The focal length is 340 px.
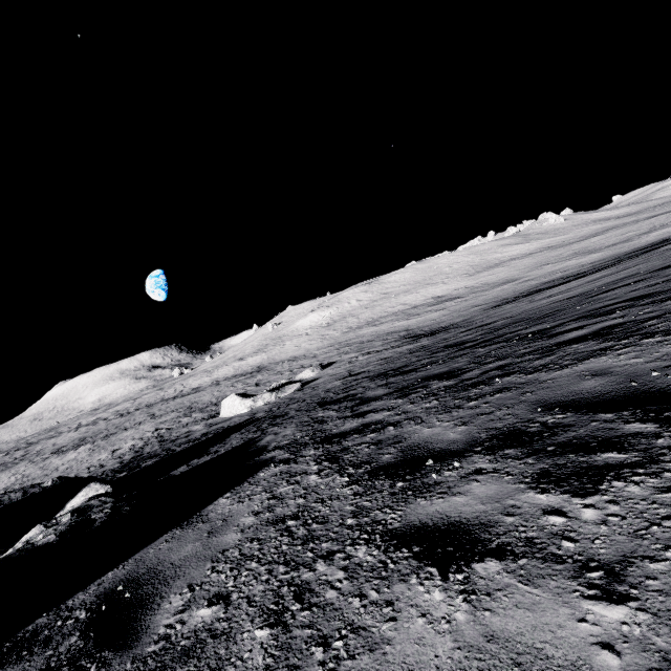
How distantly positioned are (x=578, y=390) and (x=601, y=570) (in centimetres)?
230

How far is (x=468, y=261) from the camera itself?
2675 inches

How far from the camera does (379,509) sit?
8.02ft

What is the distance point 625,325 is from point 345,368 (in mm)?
16987

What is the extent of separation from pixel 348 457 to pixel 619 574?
278 centimetres

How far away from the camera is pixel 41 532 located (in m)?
4.58

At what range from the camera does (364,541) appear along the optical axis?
6.95 feet

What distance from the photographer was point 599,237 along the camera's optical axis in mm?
46906

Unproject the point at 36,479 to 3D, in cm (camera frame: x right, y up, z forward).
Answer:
(-2143, -1032, 2402)

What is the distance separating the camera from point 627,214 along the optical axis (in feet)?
225

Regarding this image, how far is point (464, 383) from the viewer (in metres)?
5.25

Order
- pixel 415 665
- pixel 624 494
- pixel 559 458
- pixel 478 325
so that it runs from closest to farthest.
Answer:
1. pixel 415 665
2. pixel 624 494
3. pixel 559 458
4. pixel 478 325

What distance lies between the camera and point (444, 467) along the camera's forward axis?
2.69 m

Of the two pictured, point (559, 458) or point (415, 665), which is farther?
point (559, 458)

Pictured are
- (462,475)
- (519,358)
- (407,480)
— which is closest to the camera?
(462,475)

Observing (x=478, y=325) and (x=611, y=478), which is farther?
(x=478, y=325)

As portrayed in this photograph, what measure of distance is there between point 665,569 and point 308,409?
859cm

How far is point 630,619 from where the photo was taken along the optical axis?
1.11 metres

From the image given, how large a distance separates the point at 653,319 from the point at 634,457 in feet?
13.1

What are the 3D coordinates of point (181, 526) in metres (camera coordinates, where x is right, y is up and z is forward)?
(-1.71, -2.13, 3.74)

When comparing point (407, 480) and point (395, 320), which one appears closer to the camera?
point (407, 480)

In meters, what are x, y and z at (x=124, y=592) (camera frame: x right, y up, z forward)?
(-1.70, -2.08, 2.71)

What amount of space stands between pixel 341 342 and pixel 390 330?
8585mm
